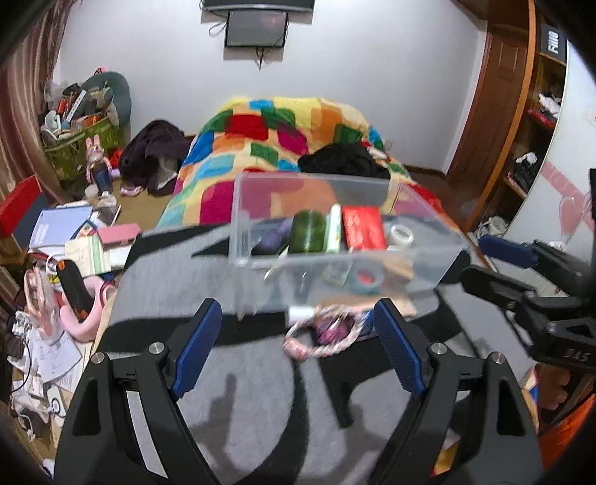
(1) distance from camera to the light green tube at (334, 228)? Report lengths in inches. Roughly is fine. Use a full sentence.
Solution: The light green tube at (334, 228) has a depth from the camera of 11 inches.
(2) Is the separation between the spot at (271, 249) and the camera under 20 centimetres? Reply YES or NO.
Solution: NO
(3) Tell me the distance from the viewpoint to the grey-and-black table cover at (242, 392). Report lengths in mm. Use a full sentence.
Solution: The range from the camera to the grey-and-black table cover at (242, 392) is 148 millimetres.
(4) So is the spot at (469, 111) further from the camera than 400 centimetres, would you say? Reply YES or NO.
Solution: NO
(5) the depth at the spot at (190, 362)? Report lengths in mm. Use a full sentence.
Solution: The camera sees the spot at (190, 362) at a depth of 68 millimetres.
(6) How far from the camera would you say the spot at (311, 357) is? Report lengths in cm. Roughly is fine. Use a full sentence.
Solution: The depth of the spot at (311, 357) is 18 centimetres.
